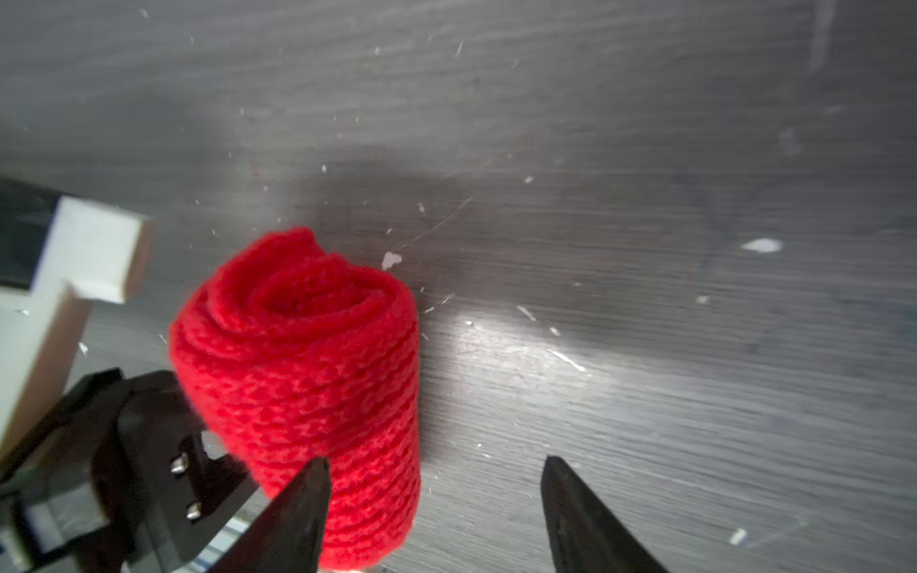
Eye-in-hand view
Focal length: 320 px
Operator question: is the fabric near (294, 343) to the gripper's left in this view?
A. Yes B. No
A
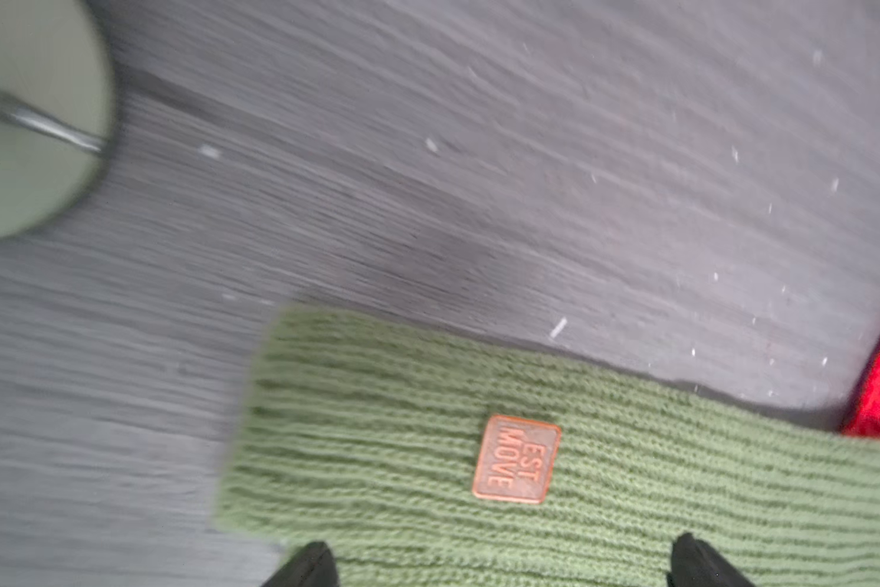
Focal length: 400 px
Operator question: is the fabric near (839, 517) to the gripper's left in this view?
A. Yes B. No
B
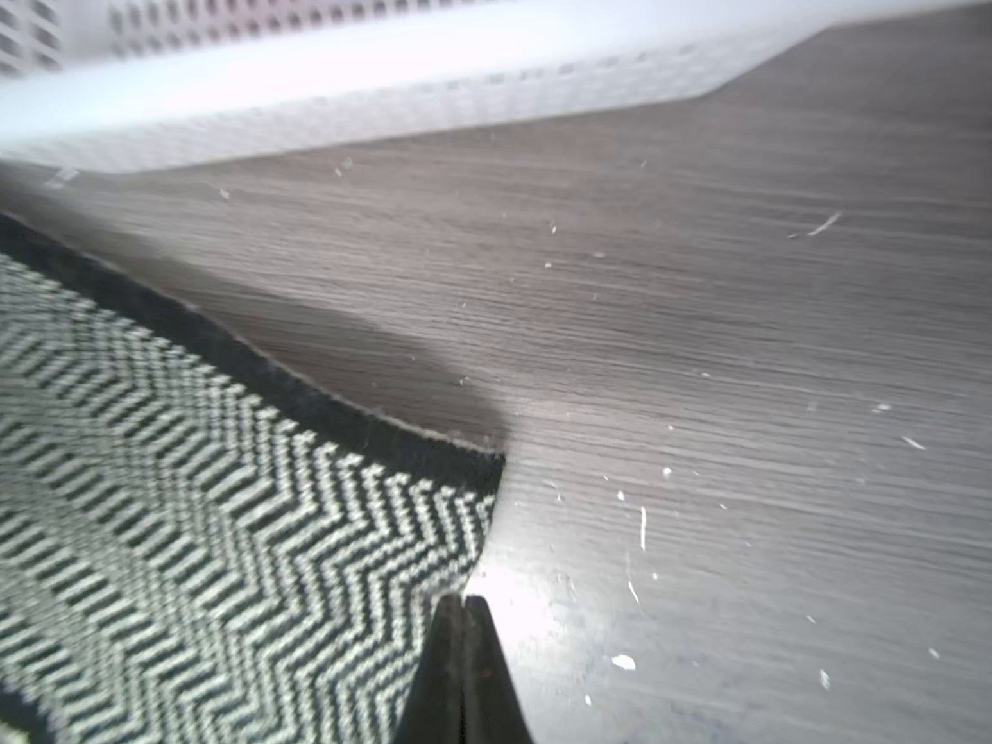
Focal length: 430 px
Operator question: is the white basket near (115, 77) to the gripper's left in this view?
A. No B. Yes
B
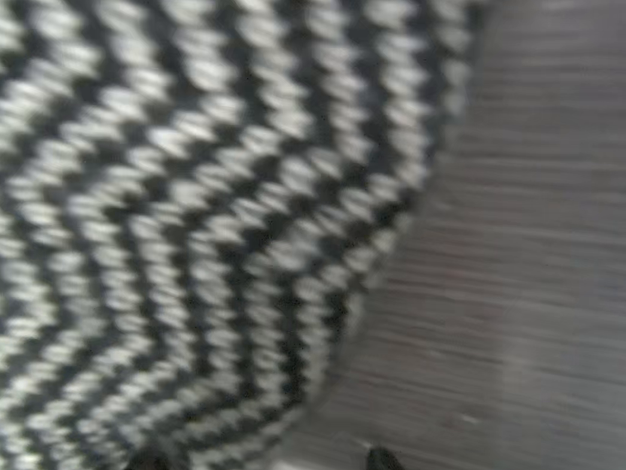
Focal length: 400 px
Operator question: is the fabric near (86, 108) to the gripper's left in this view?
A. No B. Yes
B
